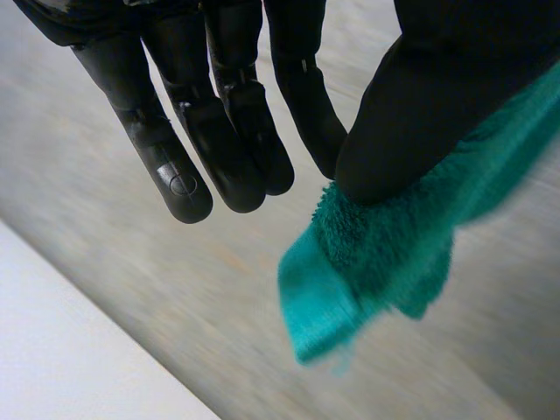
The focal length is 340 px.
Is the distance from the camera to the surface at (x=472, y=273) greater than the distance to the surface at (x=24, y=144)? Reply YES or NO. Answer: NO
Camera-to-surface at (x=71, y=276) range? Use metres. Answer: approximately 0.69 m
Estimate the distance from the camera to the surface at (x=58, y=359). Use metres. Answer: approximately 0.54 m
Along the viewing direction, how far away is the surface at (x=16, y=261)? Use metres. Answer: approximately 0.67 m
